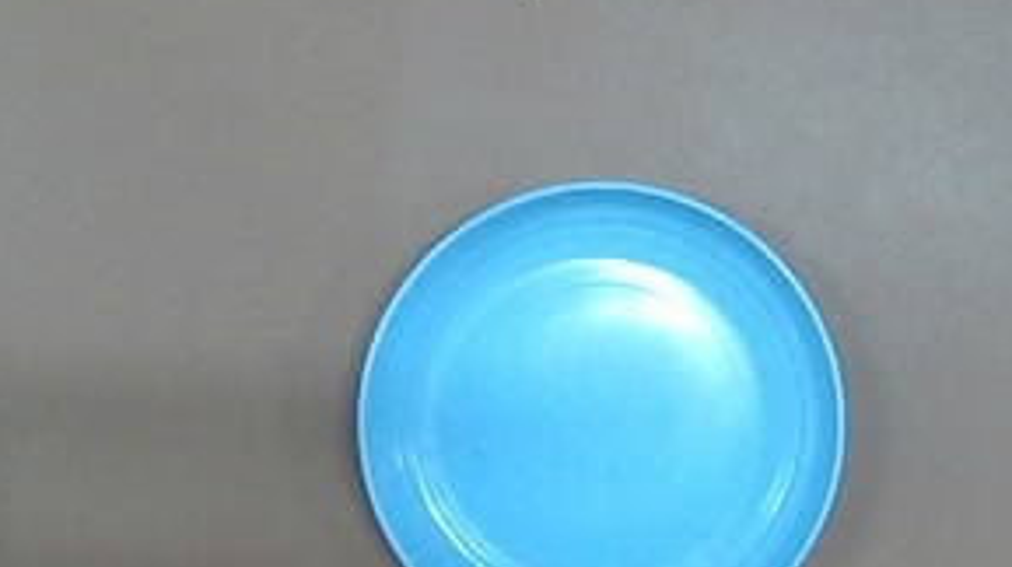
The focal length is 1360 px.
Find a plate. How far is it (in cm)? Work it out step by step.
Location: (604, 404)
Edge pixels: (358, 423), (845, 423)
Apparent size = 845 - 358 = 487 px
Actual size: about 19.8 cm
Depth = focal length * actual size / apparent size = 1360 * 19.8 / 487 = 55.3 cm
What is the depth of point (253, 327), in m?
0.57
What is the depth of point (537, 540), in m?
0.57
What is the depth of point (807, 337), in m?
0.55
